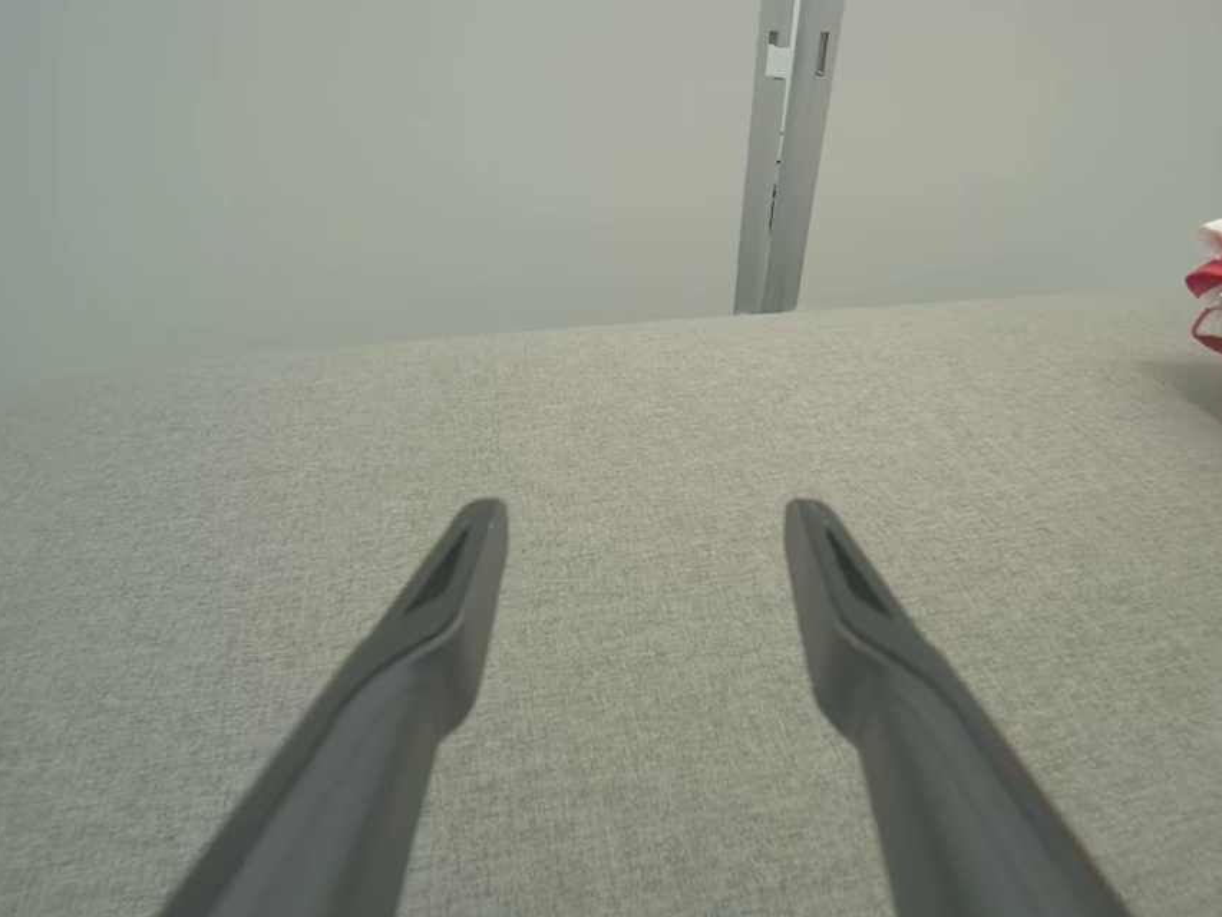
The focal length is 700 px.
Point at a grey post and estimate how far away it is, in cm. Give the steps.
Location: (796, 152)
Opposite edges: (749, 147), (821, 154)
Size in the image = sqrt((821 - 749)^2 + (154 - 147)^2) = 72 px
Physical size: about 7.2 cm
Distance = focal length * physical size / size in the image = 700 * 7.2 / 72 = 70.0 cm
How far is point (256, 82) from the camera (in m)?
0.559
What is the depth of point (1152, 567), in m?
0.235
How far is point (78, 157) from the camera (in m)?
0.565
